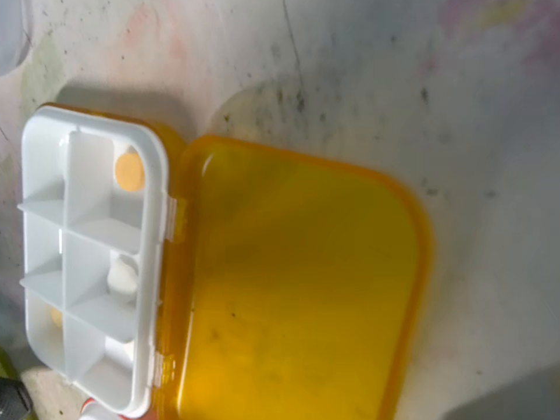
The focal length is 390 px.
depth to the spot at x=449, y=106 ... 9.1cm
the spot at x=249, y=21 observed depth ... 10.8cm
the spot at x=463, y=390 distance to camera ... 9.6cm
